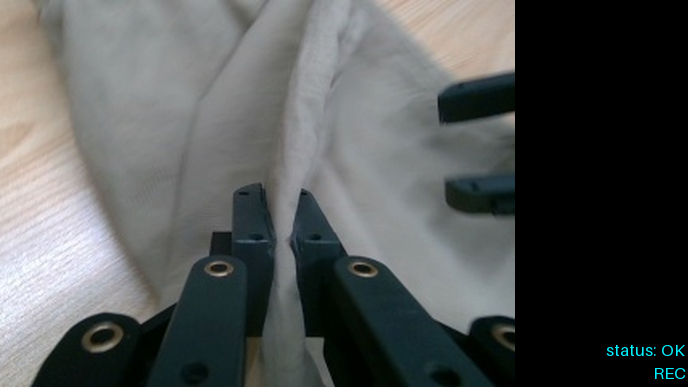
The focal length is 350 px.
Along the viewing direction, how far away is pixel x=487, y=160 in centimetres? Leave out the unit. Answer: 22
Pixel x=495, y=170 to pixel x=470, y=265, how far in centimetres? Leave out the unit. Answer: 7
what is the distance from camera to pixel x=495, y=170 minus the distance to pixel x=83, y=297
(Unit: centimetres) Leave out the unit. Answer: 10
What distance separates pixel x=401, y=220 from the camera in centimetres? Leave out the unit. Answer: 19
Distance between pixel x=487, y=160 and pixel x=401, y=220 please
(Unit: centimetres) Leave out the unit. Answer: 8
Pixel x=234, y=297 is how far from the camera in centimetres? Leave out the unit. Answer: 6
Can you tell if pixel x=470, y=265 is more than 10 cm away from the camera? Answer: yes
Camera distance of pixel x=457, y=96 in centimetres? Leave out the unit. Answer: 19
